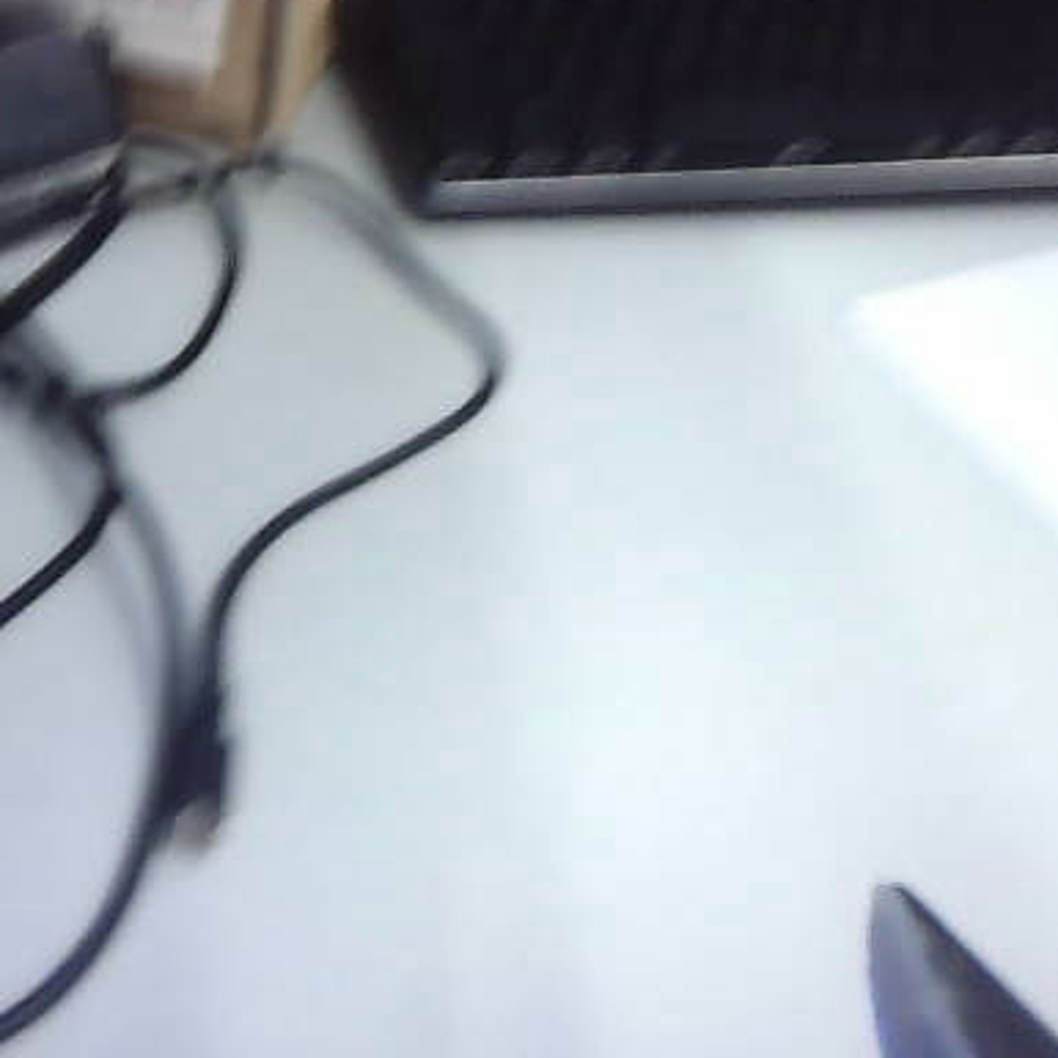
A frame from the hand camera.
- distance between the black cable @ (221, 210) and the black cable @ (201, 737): 18.3 centimetres
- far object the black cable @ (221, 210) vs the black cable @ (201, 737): the black cable @ (221, 210)
